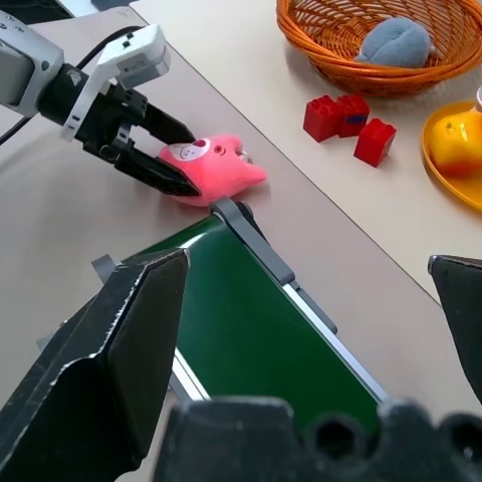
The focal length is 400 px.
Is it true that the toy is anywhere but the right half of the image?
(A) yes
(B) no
(B)
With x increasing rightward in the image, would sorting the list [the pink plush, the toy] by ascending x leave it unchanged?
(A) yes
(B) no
(A)
